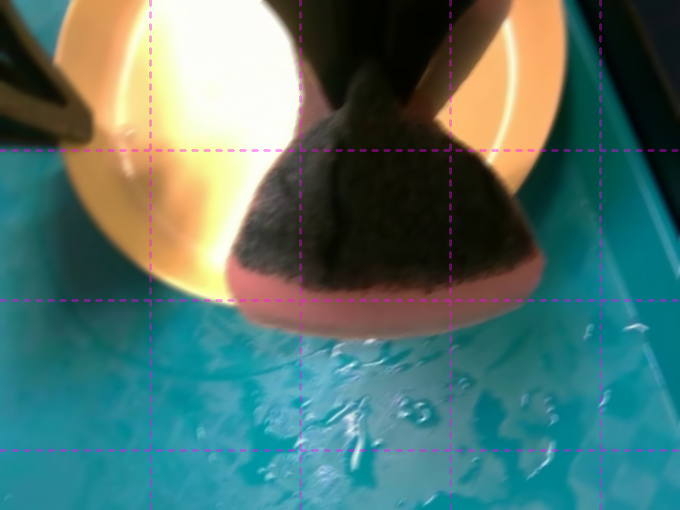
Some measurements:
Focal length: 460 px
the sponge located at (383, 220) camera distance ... 78 mm
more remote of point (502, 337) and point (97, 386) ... point (97, 386)
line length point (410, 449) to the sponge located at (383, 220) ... 110 mm
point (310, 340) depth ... 170 mm
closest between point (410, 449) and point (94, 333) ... point (410, 449)
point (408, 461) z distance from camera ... 157 mm
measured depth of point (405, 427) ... 159 mm
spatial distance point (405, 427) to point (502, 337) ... 46 mm
